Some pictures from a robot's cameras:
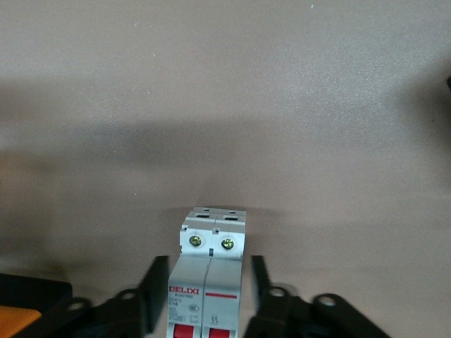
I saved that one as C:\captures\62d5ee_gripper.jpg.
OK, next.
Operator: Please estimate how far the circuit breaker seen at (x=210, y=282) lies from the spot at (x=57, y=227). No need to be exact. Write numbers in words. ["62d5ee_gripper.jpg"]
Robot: fourteen centimetres
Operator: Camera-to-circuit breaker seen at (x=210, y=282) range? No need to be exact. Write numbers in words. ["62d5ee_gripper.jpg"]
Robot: thirteen centimetres
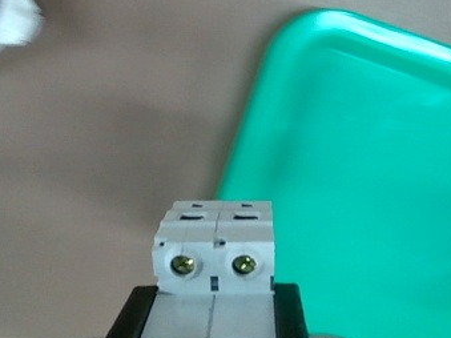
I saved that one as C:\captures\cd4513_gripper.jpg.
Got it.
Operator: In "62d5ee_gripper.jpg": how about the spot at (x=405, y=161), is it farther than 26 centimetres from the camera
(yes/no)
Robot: no
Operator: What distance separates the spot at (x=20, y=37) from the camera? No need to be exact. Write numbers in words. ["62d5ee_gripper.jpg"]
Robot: eighteen centimetres
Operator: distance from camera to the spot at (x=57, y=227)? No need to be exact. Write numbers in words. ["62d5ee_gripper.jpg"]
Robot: twenty centimetres
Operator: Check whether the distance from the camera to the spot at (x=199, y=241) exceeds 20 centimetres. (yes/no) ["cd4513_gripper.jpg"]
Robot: no
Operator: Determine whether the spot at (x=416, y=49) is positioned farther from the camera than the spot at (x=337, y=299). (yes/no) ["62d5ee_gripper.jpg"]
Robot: yes
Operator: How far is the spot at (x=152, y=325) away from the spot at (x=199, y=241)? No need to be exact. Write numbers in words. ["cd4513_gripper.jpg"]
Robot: three centimetres
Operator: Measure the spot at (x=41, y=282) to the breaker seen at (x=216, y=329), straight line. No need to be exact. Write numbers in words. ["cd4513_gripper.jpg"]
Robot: twenty-six centimetres
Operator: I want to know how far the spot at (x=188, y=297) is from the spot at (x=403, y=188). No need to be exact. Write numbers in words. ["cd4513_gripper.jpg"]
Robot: twenty-two centimetres
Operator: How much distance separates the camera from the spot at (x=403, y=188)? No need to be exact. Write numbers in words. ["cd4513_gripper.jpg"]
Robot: thirty-three centimetres
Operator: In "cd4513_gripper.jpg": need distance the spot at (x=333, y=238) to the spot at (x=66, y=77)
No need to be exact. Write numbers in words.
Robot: twenty centimetres
